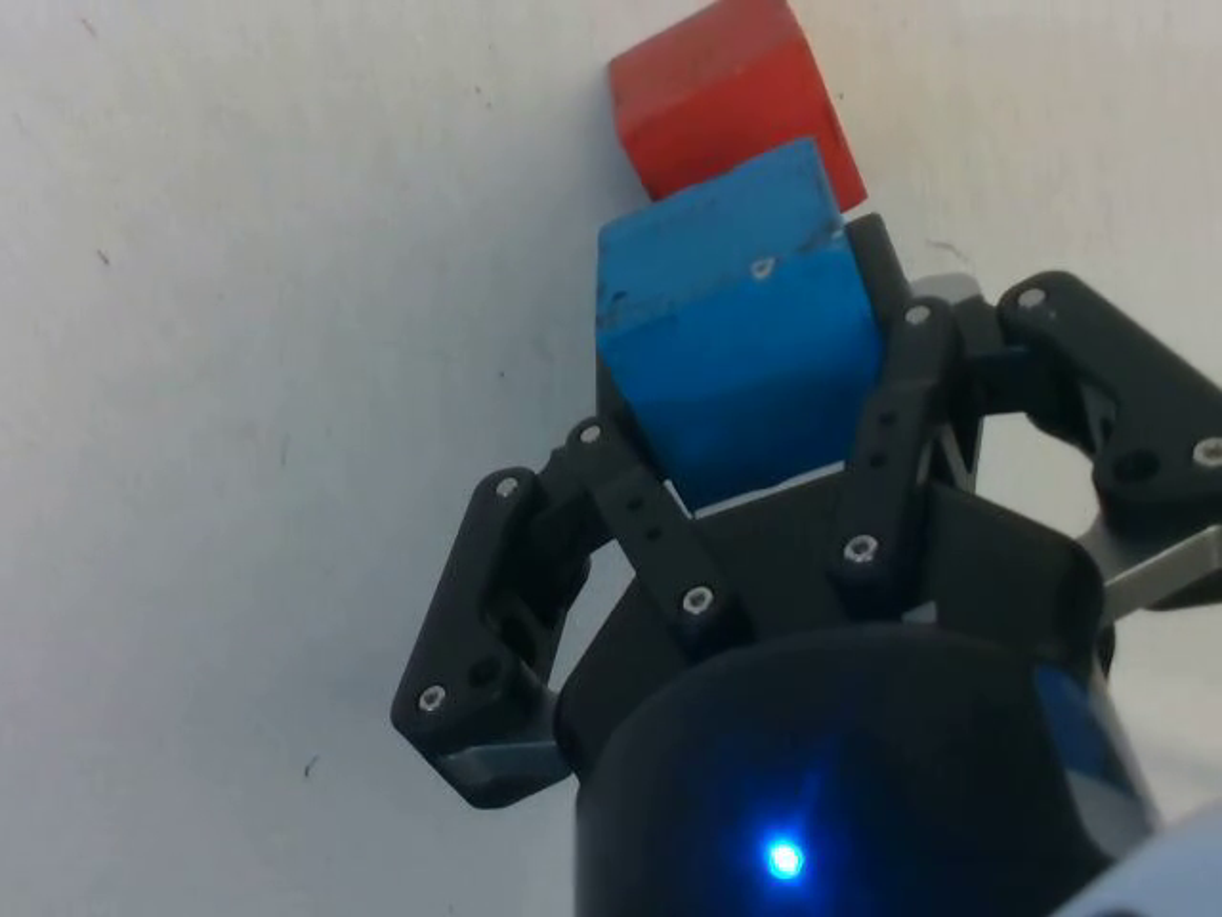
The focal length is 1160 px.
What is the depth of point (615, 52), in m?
0.321
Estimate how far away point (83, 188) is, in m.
0.341
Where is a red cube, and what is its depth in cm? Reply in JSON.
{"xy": [722, 86], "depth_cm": 27.9}
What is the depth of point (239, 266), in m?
0.358
